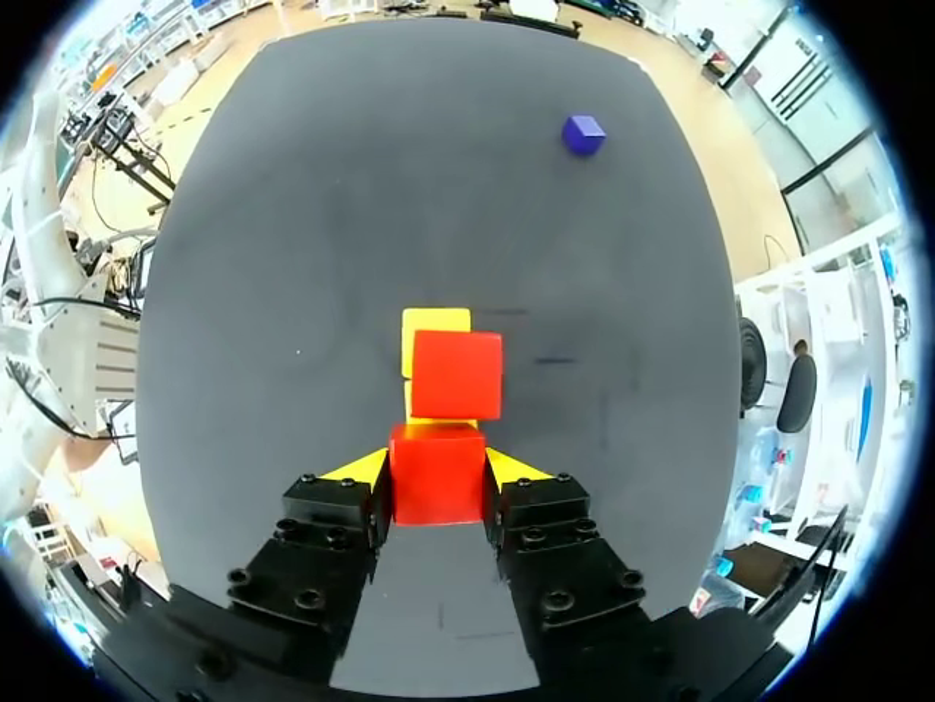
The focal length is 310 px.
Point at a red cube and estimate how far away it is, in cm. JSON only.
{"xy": [456, 364], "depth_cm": 10.4}
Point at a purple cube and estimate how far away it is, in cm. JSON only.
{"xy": [582, 135], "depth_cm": 22.9}
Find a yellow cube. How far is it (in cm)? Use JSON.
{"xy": [417, 318], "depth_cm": 13.3}
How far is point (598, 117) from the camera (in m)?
0.265
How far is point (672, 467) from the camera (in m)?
0.217
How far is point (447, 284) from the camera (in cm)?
22.9
